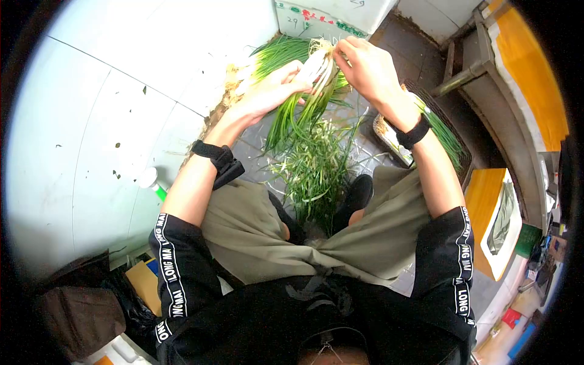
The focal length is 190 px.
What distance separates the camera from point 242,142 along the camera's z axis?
78.6 centimetres

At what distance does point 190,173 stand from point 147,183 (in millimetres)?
390

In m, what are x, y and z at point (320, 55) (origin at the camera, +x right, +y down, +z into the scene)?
(0.053, -0.219, 0.264)

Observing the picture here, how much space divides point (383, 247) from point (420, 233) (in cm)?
11.0

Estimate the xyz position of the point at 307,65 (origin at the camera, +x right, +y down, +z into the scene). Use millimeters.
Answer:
(30, -193, 264)

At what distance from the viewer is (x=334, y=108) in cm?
76.0

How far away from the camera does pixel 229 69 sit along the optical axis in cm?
63.2

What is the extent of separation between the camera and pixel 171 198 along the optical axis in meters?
0.245

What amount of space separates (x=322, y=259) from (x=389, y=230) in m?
0.167

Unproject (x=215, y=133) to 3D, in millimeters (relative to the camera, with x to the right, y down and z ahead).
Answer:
(-113, -73, 259)

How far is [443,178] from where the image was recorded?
0.215 metres

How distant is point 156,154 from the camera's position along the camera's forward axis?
55.2cm

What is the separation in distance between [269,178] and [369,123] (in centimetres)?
51.8

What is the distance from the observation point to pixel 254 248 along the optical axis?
35.0cm

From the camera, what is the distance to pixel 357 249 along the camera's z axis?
39.6 cm

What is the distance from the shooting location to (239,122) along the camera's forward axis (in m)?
0.261
